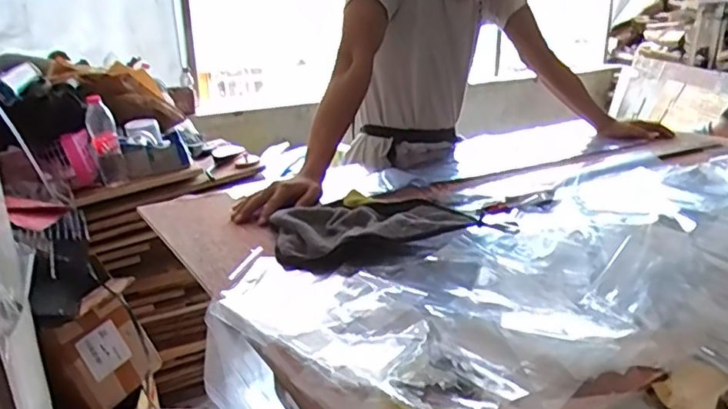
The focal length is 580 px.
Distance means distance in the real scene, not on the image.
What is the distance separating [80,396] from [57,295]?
0.232m

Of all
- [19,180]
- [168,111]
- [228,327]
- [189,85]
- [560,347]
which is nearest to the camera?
[560,347]

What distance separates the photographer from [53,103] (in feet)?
4.243

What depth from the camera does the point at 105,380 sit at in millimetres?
1240

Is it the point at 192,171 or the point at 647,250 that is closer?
the point at 647,250

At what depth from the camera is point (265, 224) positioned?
873 millimetres

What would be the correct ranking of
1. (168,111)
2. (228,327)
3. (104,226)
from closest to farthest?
(228,327)
(104,226)
(168,111)

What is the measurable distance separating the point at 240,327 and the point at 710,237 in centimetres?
56.3

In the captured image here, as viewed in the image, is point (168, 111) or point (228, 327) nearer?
point (228, 327)

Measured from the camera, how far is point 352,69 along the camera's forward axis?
103.6 centimetres

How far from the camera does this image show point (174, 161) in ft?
4.879

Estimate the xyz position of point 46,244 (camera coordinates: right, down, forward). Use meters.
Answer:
(-0.627, 0.078, 1.152)

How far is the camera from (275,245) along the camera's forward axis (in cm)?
78.9

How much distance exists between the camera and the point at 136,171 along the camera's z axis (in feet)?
4.725

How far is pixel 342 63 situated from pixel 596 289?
2.041ft

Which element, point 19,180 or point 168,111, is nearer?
point 19,180

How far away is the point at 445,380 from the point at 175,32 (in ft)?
5.780

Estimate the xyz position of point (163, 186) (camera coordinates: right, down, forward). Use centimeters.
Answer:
(-51.4, -4.6, 149.4)

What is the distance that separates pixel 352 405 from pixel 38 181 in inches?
43.33

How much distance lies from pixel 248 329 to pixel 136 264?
3.357ft

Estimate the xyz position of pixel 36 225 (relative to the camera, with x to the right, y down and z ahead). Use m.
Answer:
(-0.622, 0.040, 1.107)

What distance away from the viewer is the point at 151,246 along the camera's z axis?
1.498 meters

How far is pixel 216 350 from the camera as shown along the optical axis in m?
0.650
